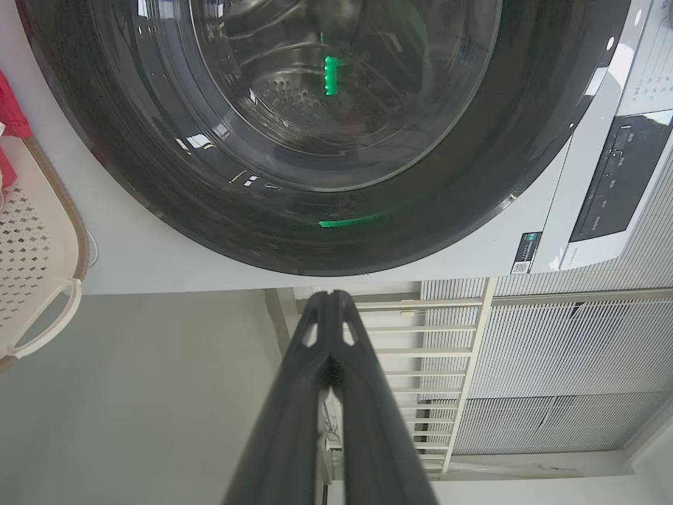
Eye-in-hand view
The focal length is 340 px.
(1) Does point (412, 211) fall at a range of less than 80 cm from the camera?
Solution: yes
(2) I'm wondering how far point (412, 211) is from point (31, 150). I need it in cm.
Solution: ~45.5 cm
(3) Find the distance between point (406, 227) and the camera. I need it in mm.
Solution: ~406 mm
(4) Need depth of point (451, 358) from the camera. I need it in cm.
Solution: ~186.6 cm
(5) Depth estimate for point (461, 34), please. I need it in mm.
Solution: ~331 mm
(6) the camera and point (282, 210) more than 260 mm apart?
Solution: yes
